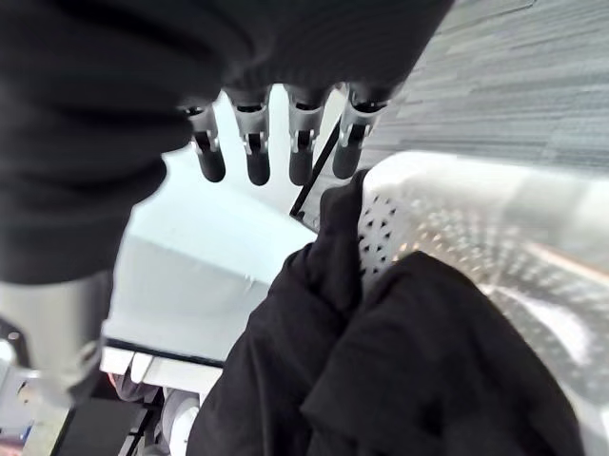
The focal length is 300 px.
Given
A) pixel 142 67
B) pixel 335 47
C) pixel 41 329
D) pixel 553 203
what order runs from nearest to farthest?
pixel 142 67 → pixel 335 47 → pixel 41 329 → pixel 553 203

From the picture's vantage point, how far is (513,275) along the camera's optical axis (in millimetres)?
178

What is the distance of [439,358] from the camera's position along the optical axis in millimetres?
130

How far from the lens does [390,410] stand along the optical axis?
12.0 centimetres

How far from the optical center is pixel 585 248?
0.152m

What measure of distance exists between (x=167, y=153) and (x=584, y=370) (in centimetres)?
21.7

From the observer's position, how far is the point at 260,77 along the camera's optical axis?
3.01 inches

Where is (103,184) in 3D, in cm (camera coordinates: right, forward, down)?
(-4.6, 7.0, -1.4)

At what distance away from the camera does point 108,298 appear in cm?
11.2

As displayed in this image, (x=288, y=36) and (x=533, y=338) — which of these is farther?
(x=533, y=338)

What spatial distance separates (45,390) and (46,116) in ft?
0.460

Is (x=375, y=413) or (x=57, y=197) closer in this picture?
(x=57, y=197)

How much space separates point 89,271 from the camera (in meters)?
0.092

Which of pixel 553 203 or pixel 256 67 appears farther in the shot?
pixel 553 203

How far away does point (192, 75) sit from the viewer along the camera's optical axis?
0.056m

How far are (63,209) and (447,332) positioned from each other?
0.482 feet

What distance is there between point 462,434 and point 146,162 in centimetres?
14.1

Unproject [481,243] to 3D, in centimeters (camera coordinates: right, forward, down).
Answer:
(11.0, 17.9, -0.1)

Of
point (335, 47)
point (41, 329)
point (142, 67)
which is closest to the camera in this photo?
point (142, 67)

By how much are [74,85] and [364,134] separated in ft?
0.391

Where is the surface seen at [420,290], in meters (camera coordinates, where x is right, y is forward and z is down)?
(0.061, 0.150, 0.023)

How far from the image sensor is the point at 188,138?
3.02 inches

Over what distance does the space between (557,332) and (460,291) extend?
73 millimetres
